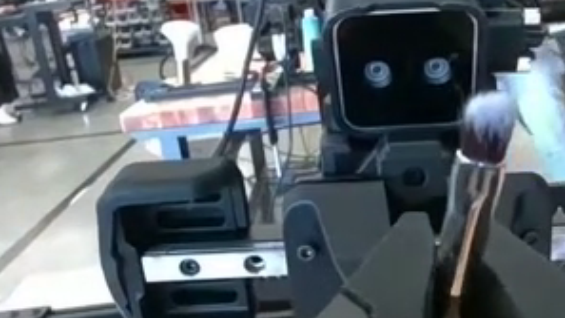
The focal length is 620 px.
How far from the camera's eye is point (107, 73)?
5.254m

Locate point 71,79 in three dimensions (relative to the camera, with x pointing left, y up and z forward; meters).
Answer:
(1.654, 0.644, 5.288)

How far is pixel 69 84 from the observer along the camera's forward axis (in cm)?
528.8

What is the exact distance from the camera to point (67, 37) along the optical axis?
5.172m

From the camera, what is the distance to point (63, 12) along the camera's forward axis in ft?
16.693

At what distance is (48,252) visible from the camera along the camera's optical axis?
3.062m

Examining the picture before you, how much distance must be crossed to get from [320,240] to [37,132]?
213.97 inches

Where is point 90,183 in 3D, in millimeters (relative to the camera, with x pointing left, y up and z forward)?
(1104, -143, 3881)

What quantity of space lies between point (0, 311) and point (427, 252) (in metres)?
0.645

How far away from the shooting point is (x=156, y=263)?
0.655 ft

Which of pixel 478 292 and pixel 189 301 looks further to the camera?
pixel 189 301

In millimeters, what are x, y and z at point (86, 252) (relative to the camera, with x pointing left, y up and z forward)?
(865, -420, 2990)

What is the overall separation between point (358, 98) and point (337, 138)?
0.056 feet

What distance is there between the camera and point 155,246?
0.203 meters

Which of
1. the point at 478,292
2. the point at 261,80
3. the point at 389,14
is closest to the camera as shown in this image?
the point at 478,292

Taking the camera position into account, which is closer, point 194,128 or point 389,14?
point 389,14

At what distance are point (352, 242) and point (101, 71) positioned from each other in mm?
5322

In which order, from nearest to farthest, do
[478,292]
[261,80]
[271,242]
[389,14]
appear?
[478,292] → [389,14] → [271,242] → [261,80]

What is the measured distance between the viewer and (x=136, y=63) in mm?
5223

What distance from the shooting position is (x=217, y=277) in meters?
0.199

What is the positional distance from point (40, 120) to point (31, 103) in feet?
0.519

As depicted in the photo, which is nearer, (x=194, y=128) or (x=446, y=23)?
(x=446, y=23)

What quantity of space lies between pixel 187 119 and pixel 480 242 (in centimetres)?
149.6
